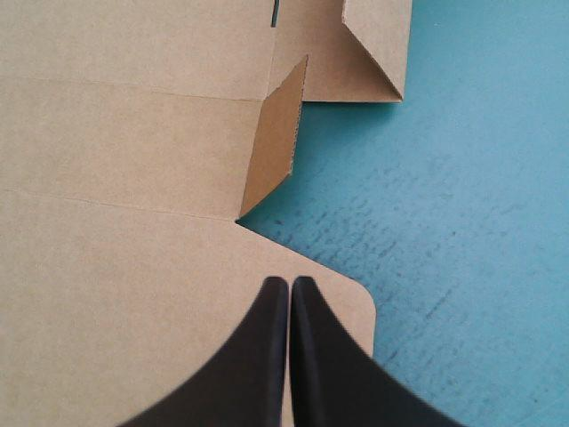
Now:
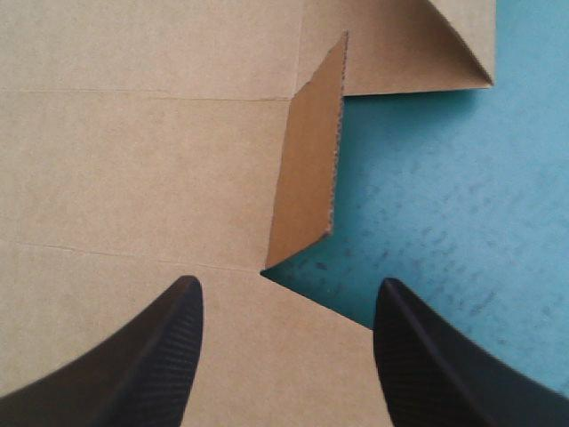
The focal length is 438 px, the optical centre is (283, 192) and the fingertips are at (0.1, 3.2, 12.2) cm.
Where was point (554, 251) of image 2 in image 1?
[436, 214]
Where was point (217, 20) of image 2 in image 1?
[209, 38]
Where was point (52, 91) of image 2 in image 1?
[70, 80]
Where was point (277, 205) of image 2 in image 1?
[250, 174]
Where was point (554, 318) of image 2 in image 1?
[434, 259]
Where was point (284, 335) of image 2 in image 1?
[249, 265]
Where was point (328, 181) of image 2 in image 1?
[290, 145]
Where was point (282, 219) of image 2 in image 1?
[253, 181]
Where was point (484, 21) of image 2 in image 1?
[396, 56]
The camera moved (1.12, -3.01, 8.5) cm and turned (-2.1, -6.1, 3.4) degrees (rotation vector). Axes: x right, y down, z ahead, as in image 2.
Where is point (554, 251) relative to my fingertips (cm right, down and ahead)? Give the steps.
In image 1: (436, 214)
Lens distortion: small
With the camera's turn undone = (436, 214) rotated by (2.1, 6.1, -3.4) degrees = (491, 188)
Parallax in x = 491 - 554 = -63 px
Pixels from centre = 491 - 283 = 208 px
Depth = (focal length · move right - pixels from centre · move ahead) / parallax = (438 · 1.12 - 208 · 8.5) / (-63) = (490.56 - 1768) / (-63) = -1277.44 / (-63) = 20.3 cm
Right of the camera ≈ 12.4 cm
Down from the camera ≈ 2.7 cm
Offset = (right, down, depth) - fingertips = (12.4, 2.7, 20.3) - (0.1, 3.2, 12.2) = (12.3, -0.5, 8.1) cm
Between the fingers? no
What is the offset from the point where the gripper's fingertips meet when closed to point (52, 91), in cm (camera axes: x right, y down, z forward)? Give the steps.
In image 1: (70, 80)
Lens distortion: small
With the camera's turn undone = (70, 80) rotated by (2.1, 6.1, -3.4) degrees = (117, 79)
Parallax in x = 117 - 52 = 65 px
Pixels from centre = 117 - 283 = -166 px
Depth = (focal length · move right - pixels from centre · move ahead) / parallax = (438 · 1.12 - (-166) · 8.5) / 65 = (490.56 - (-1411)) / 65 = 1901.56 / 65 = 29.3 cm
Right of the camera ≈ -15.3 cm
Down from the camera ≈ -6.7 cm
Offset = (right, down, depth) - fingertips = (-15.3, -6.7, 29.3) - (0.1, 3.2, 12.2) = (-15.4, -9.9, 17.1) cm
Between the fingers? no
